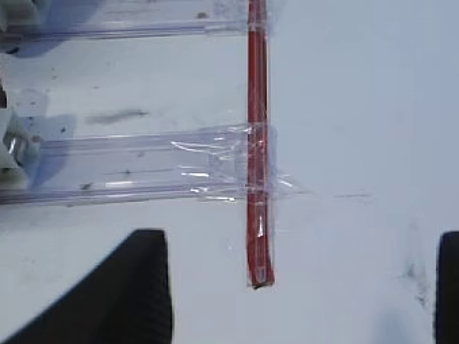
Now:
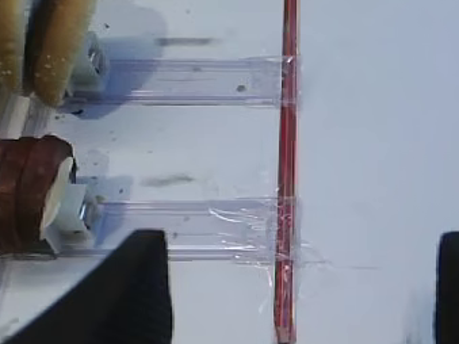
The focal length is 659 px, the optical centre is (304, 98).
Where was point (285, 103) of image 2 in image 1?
[252, 27]
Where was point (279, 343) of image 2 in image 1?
[254, 284]
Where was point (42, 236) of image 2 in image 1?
out of view
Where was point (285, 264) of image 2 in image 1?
[258, 196]
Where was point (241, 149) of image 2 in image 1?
[204, 79]
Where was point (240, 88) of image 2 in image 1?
[200, 15]
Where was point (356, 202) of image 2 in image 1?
[339, 126]
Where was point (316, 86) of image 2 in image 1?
[287, 9]
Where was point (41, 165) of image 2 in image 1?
out of view
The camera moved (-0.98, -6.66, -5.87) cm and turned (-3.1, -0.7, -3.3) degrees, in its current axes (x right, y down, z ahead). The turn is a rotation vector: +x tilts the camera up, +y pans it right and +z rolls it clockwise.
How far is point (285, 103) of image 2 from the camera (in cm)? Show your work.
In image 1: (252, 27)
Lens distortion: small
With the camera's turn undone = (252, 27) rotated by (3.1, 0.7, 3.3) degrees = (265, -12)
Disparity in y = -12 − 103 = -115 px
Pixels from centre = -12 − 98 = -110 px
Depth = (focal length × move down − pixels from centre × move ahead) / disparity = (659 × (-6.66) − (-110) × (-5.87)) / (-115) = (-4388.94 − 645.7) / (-115) = -5034.64 / (-115) = 43.8 cm
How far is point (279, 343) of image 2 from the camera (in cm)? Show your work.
In image 1: (254, 284)
Lens distortion: small
With the camera's turn undone = (254, 284) rotated by (3.1, 0.7, 3.3) degrees = (253, 243)
Disparity in y = 243 − 343 = -100 px
Pixels from centre = 243 − 98 = 145 px
Depth = (focal length × move down − pixels from centre × move ahead) / disparity = (659 × (-6.66) − 145 × (-5.87)) / (-100) = (-4388.94 − (-851.15)) / (-100) = -3537.79 / (-100) = 35.4 cm
